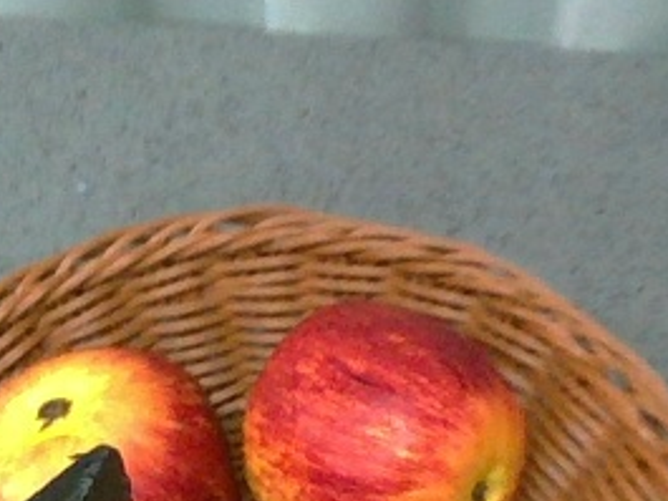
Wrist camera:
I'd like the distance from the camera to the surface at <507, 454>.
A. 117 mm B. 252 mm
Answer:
B. 252 mm
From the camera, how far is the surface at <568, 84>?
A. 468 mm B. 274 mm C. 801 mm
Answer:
A. 468 mm
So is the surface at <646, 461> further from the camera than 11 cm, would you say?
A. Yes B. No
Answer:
A. Yes
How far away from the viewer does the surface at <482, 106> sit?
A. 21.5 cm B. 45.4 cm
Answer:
B. 45.4 cm
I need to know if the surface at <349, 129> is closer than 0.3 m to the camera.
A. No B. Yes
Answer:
A. No
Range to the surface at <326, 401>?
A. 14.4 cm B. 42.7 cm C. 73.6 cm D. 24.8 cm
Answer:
D. 24.8 cm
